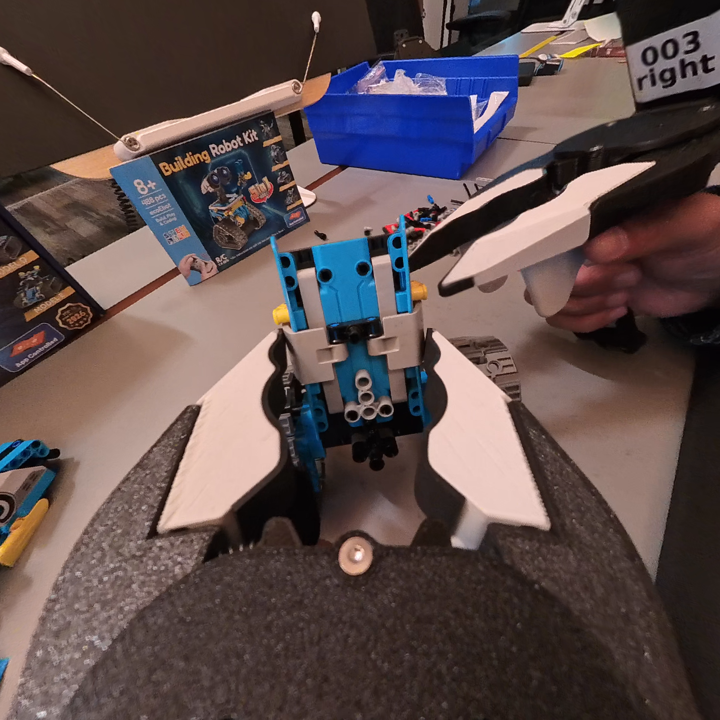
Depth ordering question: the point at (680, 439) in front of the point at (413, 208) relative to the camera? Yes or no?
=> Yes.
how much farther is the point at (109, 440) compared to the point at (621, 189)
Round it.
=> 12 centimeters.
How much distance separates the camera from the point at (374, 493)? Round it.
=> That's 20 centimeters.
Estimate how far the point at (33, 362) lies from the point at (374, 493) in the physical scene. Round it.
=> Looks like 37 centimeters.
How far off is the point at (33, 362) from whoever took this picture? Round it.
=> That's 31 centimeters.
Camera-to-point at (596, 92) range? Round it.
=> I'd say 62 centimeters.
